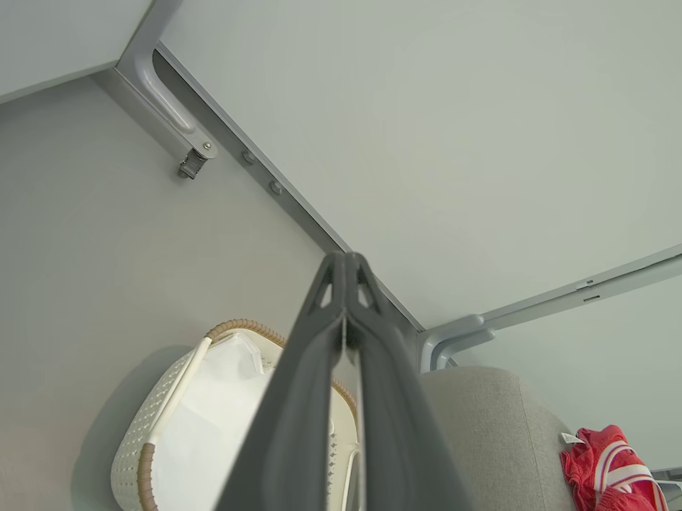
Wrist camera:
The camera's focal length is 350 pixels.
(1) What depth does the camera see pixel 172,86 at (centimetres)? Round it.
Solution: about 70 cm
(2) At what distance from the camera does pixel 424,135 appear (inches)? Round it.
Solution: about 25 in
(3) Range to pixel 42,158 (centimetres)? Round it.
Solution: about 47 cm
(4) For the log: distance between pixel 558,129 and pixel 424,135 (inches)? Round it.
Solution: about 9 in
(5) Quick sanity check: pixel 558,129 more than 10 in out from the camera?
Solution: yes
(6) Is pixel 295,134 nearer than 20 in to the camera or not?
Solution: no
